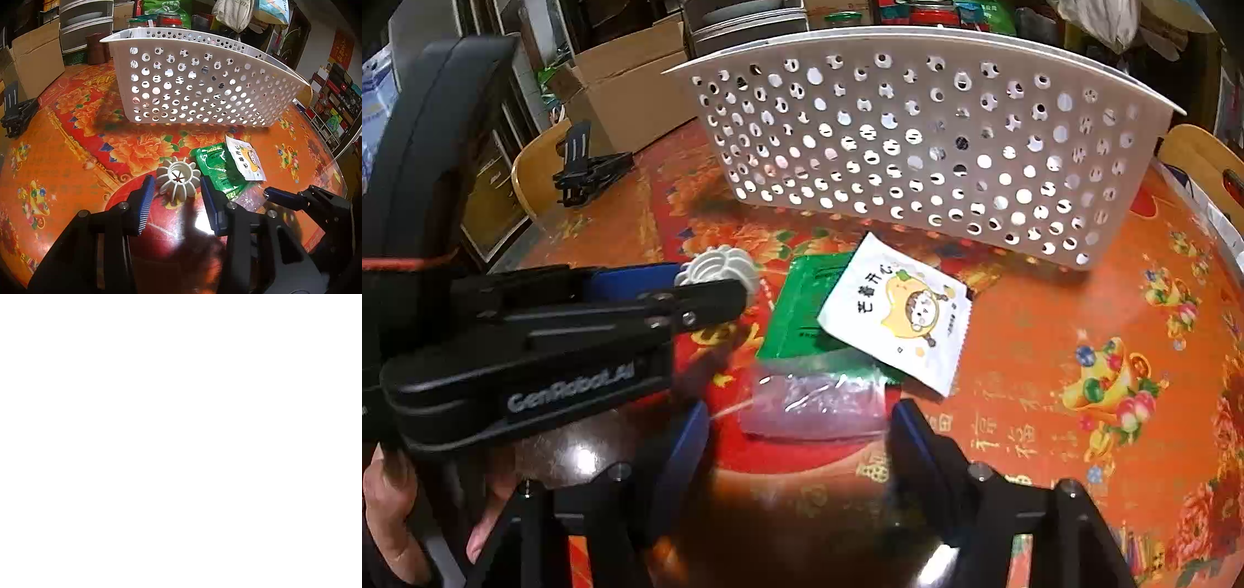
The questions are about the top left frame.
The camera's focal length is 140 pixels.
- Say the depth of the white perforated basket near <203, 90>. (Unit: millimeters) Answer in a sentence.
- The white perforated basket near <203, 90> has a depth from the camera of 145 mm.
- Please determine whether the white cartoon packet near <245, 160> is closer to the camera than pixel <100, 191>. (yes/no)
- No.
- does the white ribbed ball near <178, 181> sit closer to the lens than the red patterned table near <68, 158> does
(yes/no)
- Yes.
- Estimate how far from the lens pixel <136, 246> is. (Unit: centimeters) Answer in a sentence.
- The z-distance from the camera to pixel <136, 246> is 10.4 cm.
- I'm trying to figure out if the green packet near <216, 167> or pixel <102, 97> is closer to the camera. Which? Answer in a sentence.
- Between the green packet near <216, 167> and pixel <102, 97>, the one more in the foreground is the green packet near <216, 167>.
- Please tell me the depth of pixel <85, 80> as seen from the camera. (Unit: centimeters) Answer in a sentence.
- From where the picture was taken, pixel <85, 80> is about 28.1 cm away.
